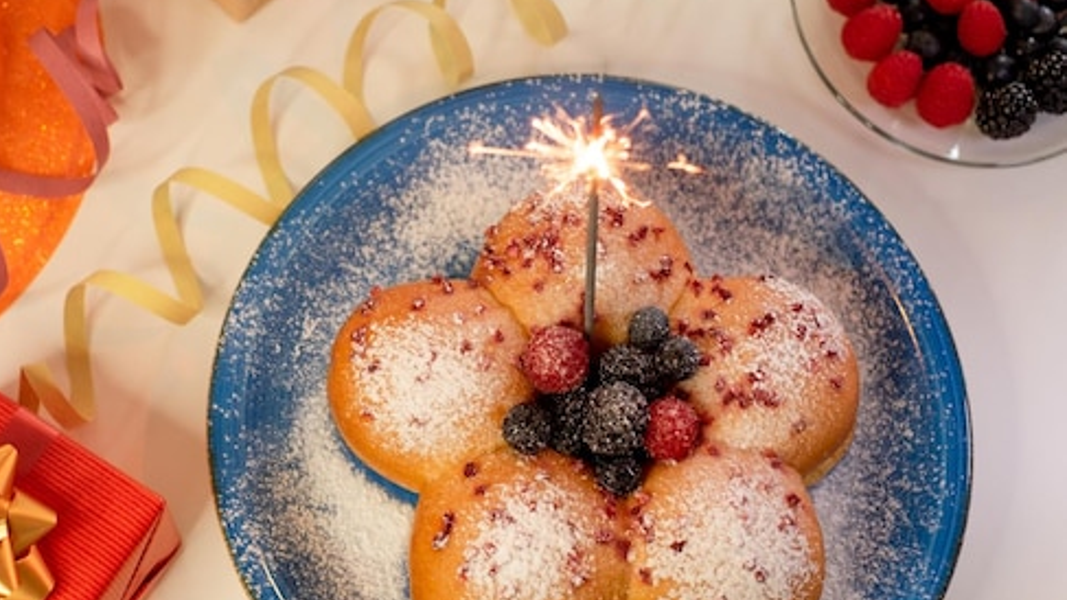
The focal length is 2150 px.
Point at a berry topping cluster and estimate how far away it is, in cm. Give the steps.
Location: (610, 399)
Edges: (507, 414), (695, 371)
Span in the image = √((695 - 507)² + (414 - 371)²) = 193 px
True span ≈ 6.4 cm
Depth = focal length · true span / span in the image = 2150 · 6.4 / 193 = 71.3 cm
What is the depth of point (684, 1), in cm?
83.8
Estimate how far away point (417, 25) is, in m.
0.839
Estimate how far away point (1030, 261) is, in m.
0.803
